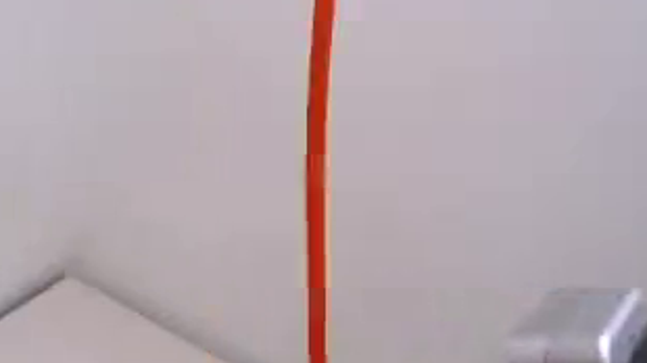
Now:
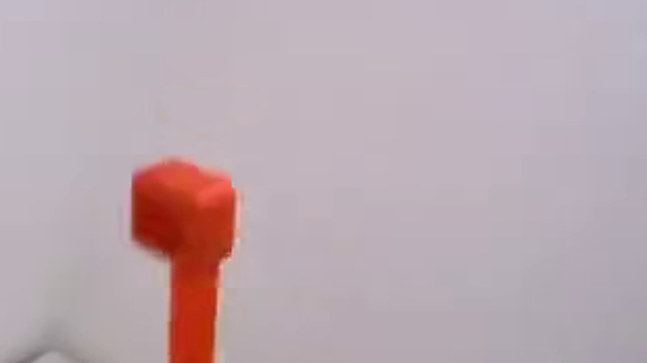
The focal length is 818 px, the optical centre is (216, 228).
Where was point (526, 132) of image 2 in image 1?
[537, 44]
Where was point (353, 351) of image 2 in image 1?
[365, 267]
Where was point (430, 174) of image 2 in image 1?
[441, 89]
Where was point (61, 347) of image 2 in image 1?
[79, 272]
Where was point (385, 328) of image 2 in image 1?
[396, 243]
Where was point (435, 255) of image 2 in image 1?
[445, 170]
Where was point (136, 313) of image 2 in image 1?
[150, 237]
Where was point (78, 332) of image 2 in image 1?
[93, 257]
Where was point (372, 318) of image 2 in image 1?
[383, 233]
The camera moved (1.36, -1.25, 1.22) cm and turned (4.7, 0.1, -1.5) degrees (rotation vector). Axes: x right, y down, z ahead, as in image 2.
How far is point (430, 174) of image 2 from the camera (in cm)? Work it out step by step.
Same point in image 1: (441, 89)
Lens distortion: small
With the camera's turn undone = (441, 89) rotated by (-4.7, -0.1, 1.5) degrees = (440, 163)
Parallax in y = 163 - 174 = -11 px
Pixels from centre = 163 - 228 = -65 px
Depth = (focal length × move down - pixels from centre × move ahead) / parallax = (818 × (-1.25) - (-65) × 1.22) / (-11) = (-1022.5 - (-79.3)) / (-11) = -943.2 / (-11) = 85.7 cm
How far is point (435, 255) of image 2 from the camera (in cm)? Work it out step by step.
Same point in image 1: (445, 170)
Lens distortion: small
With the camera's turn undone = (445, 170) rotated by (-4.7, -0.1, 1.5) degrees = (444, 243)
Parallax in y = 243 - 255 = -12 px
Pixels from centre = 243 - 228 = 15 px
Depth = (focal length × move down - pixels from centre × move ahead) / parallax = (818 × (-1.25) - 15 × 1.22) / (-12) = (-1022.5 - 18.3) / (-12) = -1040.8 / (-12) = 86.7 cm
